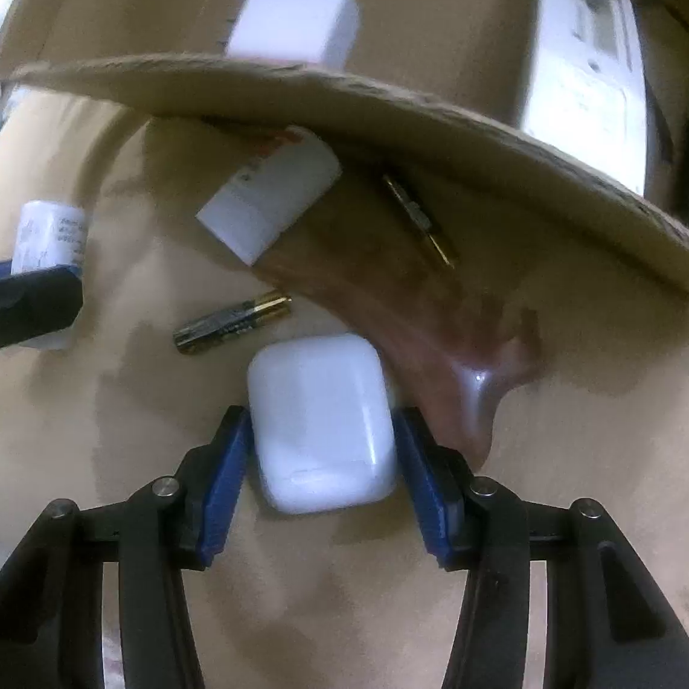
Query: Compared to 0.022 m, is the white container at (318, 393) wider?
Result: yes
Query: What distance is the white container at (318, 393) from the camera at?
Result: 10.4 cm
